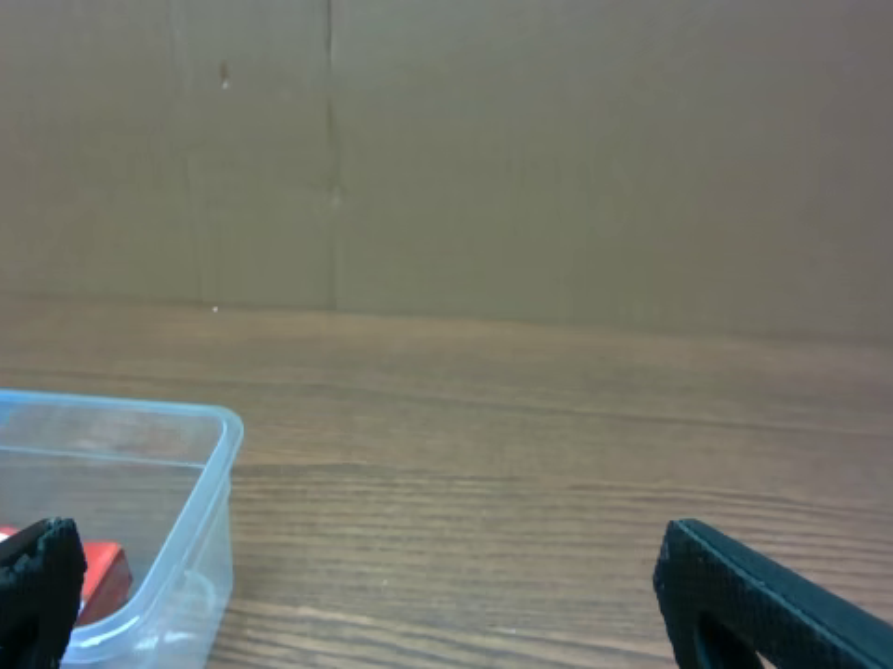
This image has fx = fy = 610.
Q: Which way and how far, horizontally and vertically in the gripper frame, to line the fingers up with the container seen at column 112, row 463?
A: Left 5.1 in / down 4.7 in.
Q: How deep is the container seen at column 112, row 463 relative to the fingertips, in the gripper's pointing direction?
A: 7.1 in.
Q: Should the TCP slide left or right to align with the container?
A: Left.
